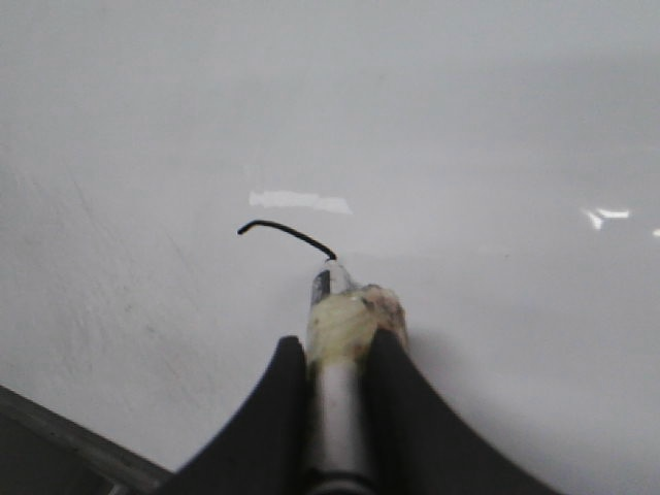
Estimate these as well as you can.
[request] camera to the spot at x=46, y=274 distance pls
[reply] 311 millimeters or so.
[request] Can you estimate how far the spot at x=46, y=274 is from the spot at x=292, y=45?
[reply] About 215 millimeters apart.
[request] What's the camera depth reading for the spot at x=252, y=442?
[reply] Around 73 millimeters.
[request] Let me know the depth of the spot at x=292, y=45.
[reply] The camera is 206 millimeters from the spot at x=292, y=45.
[request] Where along the depth axis is the spot at x=122, y=393, counting from the camera?
[reply] About 289 millimeters from the camera.
[request] Now determine: the spot at x=625, y=451 or the spot at x=277, y=244, which is farther from the camera?
[reply] Looks like the spot at x=277, y=244.
